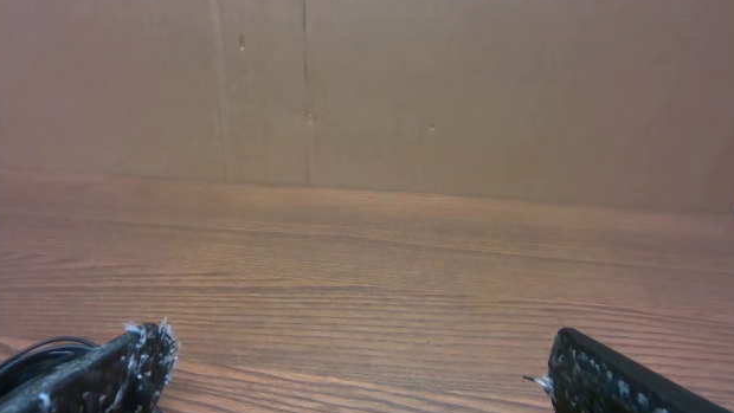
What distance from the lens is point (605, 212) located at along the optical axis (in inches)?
22.89

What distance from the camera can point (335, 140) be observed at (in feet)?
2.025

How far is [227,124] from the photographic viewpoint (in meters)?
0.628

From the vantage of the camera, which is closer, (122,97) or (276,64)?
(276,64)

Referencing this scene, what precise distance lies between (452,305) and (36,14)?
74.9 cm

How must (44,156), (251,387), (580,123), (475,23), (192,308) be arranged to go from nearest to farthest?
(251,387) < (192,308) < (475,23) < (580,123) < (44,156)

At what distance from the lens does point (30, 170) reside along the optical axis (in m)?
0.704

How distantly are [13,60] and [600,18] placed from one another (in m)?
0.901

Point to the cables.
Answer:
(32, 352)

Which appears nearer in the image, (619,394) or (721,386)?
(619,394)

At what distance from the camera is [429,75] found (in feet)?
1.841

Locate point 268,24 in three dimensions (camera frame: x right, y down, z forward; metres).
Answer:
(-0.144, -0.267, 0.557)

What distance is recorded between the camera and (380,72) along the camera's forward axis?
0.567 m

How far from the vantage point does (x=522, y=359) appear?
32.5 cm

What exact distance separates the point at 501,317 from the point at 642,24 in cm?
43.9

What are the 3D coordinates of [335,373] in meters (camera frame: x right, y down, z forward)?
(-0.025, 0.135, 0.310)

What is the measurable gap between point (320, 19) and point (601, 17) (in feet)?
1.250

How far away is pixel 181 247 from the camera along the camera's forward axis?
0.472m
